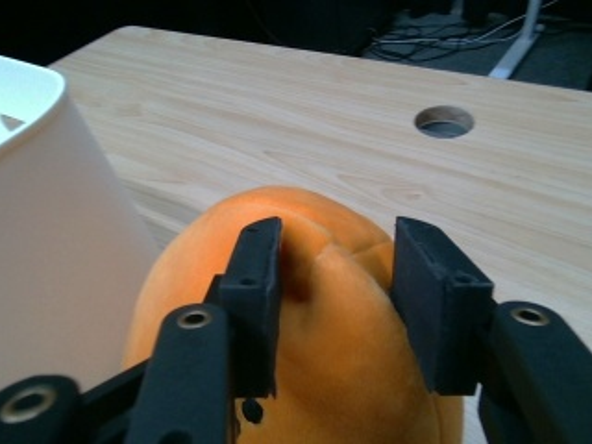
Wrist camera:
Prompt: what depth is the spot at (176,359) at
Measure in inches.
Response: Approximately 2in.

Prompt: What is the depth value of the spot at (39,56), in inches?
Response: It's about 52in away.

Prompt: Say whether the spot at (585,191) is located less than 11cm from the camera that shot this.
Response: No.

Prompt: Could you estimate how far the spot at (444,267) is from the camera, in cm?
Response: Somewhere near 7cm.

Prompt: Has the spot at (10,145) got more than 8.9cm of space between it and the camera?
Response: Yes.

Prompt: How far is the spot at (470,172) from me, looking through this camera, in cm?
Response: Roughly 30cm from the viewpoint.

